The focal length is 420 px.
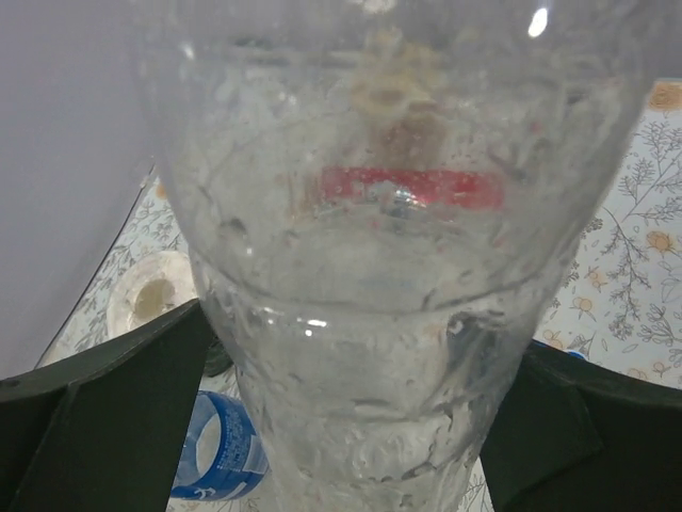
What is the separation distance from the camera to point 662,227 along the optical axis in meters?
0.38

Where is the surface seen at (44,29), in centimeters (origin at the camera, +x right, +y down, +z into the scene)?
(-30.8, -24.6, 44.2)

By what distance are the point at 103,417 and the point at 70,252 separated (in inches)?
20.76

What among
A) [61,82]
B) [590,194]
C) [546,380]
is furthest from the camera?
[61,82]

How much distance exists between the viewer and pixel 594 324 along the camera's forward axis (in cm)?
36.3

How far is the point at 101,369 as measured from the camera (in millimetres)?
83

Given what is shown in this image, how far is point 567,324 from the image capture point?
0.37 metres

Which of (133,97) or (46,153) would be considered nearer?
(46,153)

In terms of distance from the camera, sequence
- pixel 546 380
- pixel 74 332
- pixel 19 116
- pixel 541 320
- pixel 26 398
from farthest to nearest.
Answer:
pixel 74 332
pixel 19 116
pixel 541 320
pixel 546 380
pixel 26 398

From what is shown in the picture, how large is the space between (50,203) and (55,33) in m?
0.19

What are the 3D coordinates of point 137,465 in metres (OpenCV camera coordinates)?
(-0.046, 0.049, 0.099)

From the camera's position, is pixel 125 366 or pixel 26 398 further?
pixel 125 366

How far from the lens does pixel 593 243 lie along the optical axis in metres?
0.39

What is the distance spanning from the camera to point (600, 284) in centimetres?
37.5

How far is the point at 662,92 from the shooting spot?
44.1cm

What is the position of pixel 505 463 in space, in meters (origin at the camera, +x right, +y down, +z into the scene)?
(0.045, 0.053, 0.108)

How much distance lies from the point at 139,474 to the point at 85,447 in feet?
0.09

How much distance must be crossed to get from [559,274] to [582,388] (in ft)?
1.15

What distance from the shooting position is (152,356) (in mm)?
104

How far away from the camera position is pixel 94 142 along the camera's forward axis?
0.52 meters

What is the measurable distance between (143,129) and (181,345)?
549 millimetres

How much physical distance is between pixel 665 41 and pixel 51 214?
2.339 feet

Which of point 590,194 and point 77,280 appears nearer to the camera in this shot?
point 590,194
